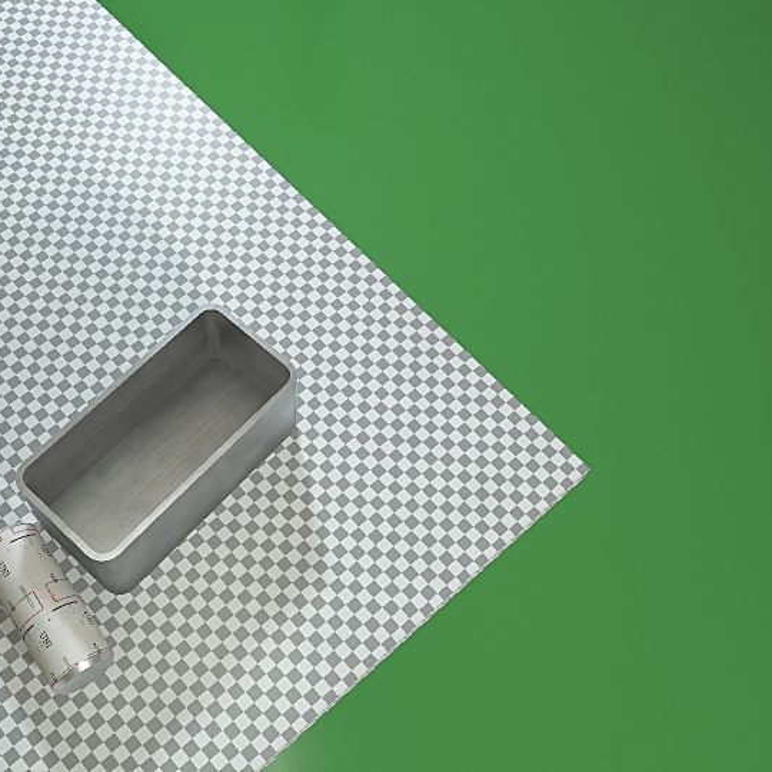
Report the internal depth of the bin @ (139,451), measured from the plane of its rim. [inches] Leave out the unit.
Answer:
3.5
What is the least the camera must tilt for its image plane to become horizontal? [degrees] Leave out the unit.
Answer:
27
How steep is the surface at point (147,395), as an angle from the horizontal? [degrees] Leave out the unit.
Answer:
90
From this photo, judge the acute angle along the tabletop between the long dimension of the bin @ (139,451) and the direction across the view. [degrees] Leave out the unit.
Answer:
50
